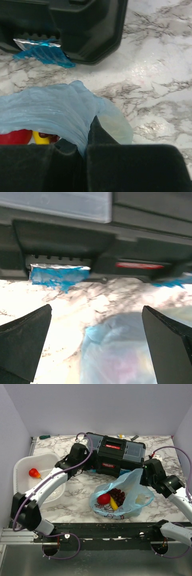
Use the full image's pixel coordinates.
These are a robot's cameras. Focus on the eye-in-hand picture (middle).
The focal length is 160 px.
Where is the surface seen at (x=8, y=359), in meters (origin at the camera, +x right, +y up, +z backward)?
(-0.047, -0.038, -0.085)

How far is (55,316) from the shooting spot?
12.39 inches

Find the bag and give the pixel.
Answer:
(134, 352)

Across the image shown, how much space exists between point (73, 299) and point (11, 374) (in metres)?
0.241

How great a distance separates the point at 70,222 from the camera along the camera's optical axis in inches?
4.74

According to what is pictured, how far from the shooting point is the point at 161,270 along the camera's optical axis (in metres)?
0.237

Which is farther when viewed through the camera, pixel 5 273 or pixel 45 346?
pixel 45 346

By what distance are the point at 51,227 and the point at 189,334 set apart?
115 millimetres

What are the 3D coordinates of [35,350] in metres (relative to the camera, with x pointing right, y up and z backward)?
(-0.045, -0.046, -0.117)

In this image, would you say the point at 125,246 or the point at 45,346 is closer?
the point at 125,246

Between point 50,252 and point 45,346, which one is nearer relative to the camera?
point 50,252

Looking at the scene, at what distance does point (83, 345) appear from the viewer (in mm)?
332

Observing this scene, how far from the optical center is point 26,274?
19.5 cm

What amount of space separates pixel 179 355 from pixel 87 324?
270 mm

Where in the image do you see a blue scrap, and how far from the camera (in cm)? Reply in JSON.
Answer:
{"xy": [58, 274], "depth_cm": 19.1}

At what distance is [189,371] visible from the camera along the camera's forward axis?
69 mm

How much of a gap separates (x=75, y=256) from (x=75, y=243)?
0.108 ft

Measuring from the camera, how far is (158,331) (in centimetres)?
10.9

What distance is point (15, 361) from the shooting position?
0.301ft
